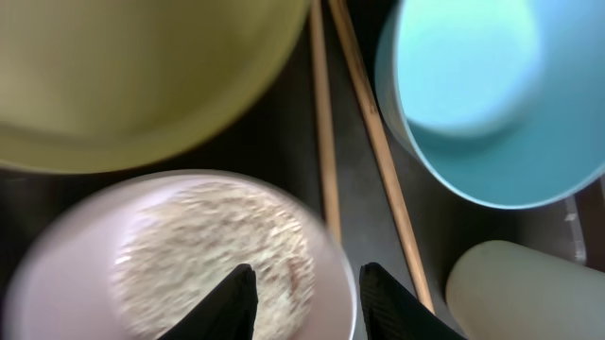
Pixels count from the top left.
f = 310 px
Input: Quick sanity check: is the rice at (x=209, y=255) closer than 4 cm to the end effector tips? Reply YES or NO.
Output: NO
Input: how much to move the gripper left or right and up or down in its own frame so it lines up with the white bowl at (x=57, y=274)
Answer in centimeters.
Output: Go 11.3 cm to the left and 3.2 cm down.
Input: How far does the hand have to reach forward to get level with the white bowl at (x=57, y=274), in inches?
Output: About 1.3 in.
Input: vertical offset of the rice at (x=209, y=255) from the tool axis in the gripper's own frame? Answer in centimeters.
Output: The up/down offset of the rice at (x=209, y=255) from the tool axis, in the tool frame, is 3.3 cm down.
